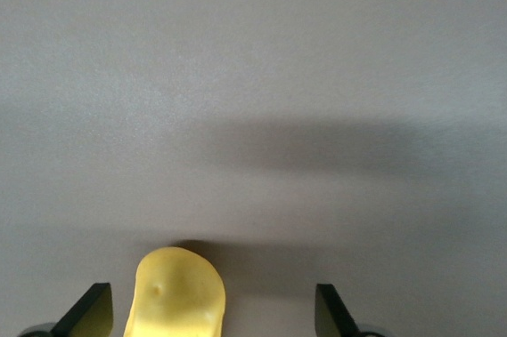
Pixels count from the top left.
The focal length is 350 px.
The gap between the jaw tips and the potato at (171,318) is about 0.9 in.
